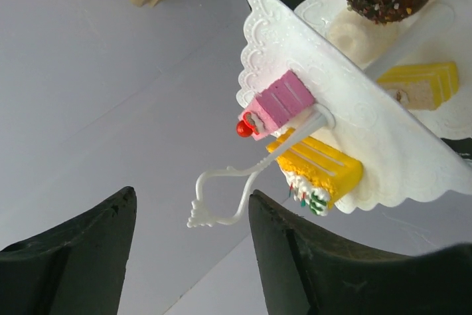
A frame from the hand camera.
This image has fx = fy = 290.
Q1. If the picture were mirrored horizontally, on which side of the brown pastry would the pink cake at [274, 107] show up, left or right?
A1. right

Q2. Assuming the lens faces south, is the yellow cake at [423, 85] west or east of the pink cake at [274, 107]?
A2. west

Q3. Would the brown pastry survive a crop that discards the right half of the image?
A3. no

